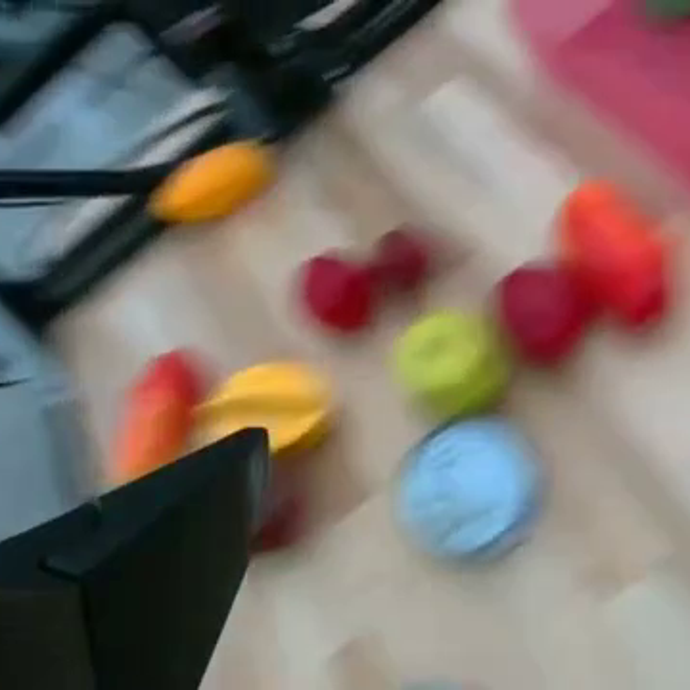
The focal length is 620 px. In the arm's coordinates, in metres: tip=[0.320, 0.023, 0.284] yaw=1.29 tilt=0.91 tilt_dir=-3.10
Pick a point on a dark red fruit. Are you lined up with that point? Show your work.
Dark red fruit: at (543, 307)
Spot straight below the gripper: (648, 606)
Offset right in the image ≈ -0.035 m
Offset up in the image ≈ 0.177 m
Image right, in the arm's axes = (cos(yaw), sin(yaw)) = (cos(1.29), sin(1.29)) = (0.277, 0.961)
Image up, in the arm's axes = (-sin(yaw), cos(yaw)) = (-0.961, 0.277)
Move = offset right × image right + offset up × image up = -0.035 × (0.277, 0.961) + 0.177 × (-0.961, 0.277) = (-0.180, 0.015) m
Target = tip + move = (0.320, 0.023) + (-0.180, 0.015) = (0.140, 0.038) m
Distance to move = √((-0.180)² + 0.015²) = 0.181 m
Lined up (within 0.02 m)? 0.181 ≥ 0.02, so no
